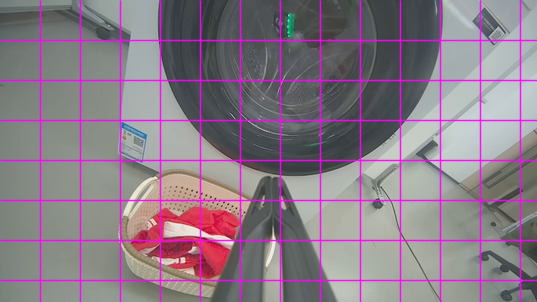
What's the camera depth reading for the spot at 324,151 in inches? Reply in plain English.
15.6 inches, roughly.

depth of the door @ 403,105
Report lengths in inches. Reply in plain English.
Its depth is about 12.5 inches.

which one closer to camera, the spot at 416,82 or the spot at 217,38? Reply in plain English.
Should be the spot at 416,82.

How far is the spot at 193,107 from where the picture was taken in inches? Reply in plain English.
That's 15.7 inches.

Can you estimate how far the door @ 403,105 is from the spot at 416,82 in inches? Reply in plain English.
Estimated: 1.4 inches.

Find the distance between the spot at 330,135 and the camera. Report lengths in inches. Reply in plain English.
Looks like 15.3 inches.

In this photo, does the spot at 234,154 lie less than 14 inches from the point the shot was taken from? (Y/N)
N

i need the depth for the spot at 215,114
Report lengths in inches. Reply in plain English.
The spot at 215,114 sits about 16.2 inches away.

